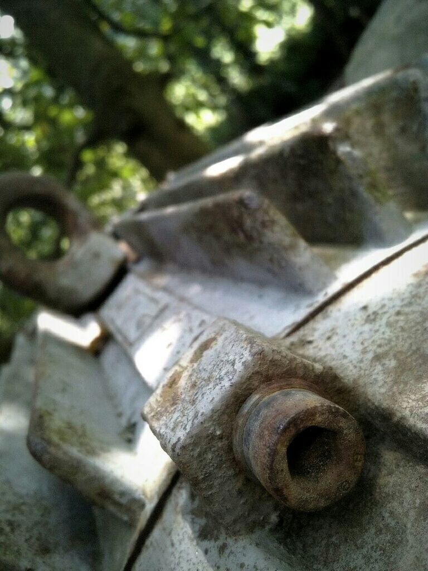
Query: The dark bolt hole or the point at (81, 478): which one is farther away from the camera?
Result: The point at (81, 478).
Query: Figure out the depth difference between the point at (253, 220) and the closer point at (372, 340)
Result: 2.6 centimeters.
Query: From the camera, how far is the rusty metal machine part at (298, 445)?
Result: 11.9 centimeters.
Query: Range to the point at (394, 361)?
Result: 12.1 centimeters.
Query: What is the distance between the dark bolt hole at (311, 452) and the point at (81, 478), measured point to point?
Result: 4.8 centimeters.
